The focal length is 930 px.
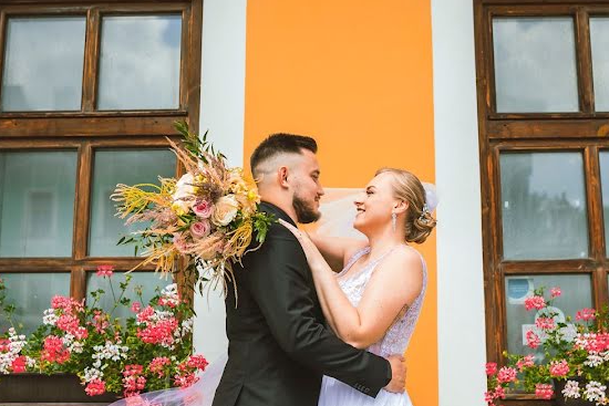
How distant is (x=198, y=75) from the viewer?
3.86 metres

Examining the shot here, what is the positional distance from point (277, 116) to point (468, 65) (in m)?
0.79

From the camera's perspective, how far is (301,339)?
250 centimetres

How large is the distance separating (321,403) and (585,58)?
1.98 metres

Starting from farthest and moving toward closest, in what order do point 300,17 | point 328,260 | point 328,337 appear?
point 300,17 > point 328,260 > point 328,337

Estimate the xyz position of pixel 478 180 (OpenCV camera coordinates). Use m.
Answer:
(0.67, -0.09, 3.58)

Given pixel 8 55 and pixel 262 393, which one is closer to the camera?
pixel 262 393

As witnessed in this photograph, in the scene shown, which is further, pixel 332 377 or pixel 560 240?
pixel 560 240

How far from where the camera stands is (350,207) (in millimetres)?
3231

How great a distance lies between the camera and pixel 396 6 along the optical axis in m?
3.75

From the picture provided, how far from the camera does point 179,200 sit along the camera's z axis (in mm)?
2556

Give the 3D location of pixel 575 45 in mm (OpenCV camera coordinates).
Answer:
(1146, -666, 3917)

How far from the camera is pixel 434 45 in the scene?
370 cm

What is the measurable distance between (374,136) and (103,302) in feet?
4.13

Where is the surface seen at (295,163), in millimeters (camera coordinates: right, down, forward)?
(-29, -122, 2870)

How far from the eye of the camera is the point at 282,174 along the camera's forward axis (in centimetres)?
284

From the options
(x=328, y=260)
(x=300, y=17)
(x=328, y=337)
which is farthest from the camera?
(x=300, y=17)

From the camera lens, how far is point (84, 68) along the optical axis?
394 centimetres

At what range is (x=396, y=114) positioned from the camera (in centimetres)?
365

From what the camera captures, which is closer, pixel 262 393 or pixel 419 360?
pixel 262 393

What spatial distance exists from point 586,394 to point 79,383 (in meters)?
1.84

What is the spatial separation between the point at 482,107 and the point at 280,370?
1.68 metres

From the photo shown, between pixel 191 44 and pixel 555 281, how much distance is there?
1.78 m
